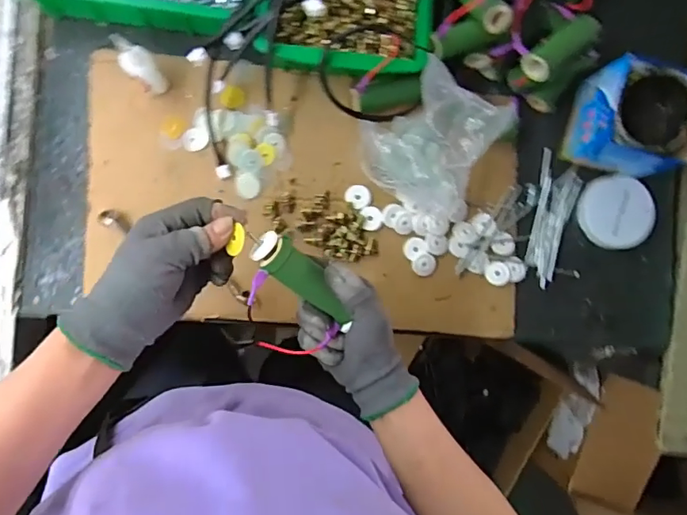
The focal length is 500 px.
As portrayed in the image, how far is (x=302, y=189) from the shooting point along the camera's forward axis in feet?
1.880

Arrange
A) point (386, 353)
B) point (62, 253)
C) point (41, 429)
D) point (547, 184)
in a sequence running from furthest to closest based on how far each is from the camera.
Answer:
point (547, 184) → point (62, 253) → point (386, 353) → point (41, 429)

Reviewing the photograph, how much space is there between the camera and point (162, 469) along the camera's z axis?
1.021 feet

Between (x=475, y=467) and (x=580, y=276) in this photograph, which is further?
(x=580, y=276)

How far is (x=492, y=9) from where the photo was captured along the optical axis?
491mm

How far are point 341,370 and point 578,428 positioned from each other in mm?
893

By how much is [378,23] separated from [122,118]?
29.8 centimetres

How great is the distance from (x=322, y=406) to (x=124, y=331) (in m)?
0.237

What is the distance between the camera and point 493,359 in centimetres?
123.1

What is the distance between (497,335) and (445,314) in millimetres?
66

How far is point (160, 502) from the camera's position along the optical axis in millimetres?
279

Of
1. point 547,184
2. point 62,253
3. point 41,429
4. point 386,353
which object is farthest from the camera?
point 547,184

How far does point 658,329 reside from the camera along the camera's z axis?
636mm

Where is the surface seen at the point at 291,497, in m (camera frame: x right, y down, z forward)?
(-0.030, 0.139, 0.292)

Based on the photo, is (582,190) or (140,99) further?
(582,190)

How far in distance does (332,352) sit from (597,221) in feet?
1.242

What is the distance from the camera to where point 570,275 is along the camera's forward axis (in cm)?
61.2

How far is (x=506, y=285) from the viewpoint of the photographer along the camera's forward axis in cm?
59.9

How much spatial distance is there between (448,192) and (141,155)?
0.345m

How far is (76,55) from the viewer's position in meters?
0.543

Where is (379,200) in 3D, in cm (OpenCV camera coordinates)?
(4.3, -6.8, 59.4)

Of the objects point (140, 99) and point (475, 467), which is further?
point (140, 99)

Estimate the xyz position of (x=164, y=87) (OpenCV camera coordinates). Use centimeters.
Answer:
(-19.5, -18.5, 54.4)
